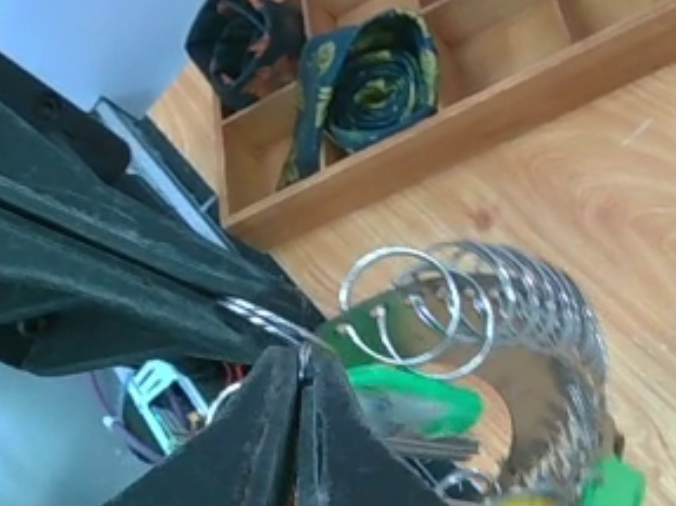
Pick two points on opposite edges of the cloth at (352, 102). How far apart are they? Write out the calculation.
Physical size ≈ 7.7 cm
Edges: (320, 37), (372, 143)
Apparent size = √((372 - 320)² + (143 - 37)²) = 118 px
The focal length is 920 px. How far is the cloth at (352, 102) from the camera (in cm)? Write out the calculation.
Distance = focal length · physical size / apparent size = 920 · 7.7 / 118 = 60.0 cm
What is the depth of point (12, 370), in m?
0.776
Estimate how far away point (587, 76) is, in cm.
53.8
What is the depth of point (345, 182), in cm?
59.8
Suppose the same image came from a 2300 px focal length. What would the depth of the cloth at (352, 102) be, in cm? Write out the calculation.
Distance = focal length · physical size / apparent size = 2300 · 7.7 / 118 = 150.1 cm
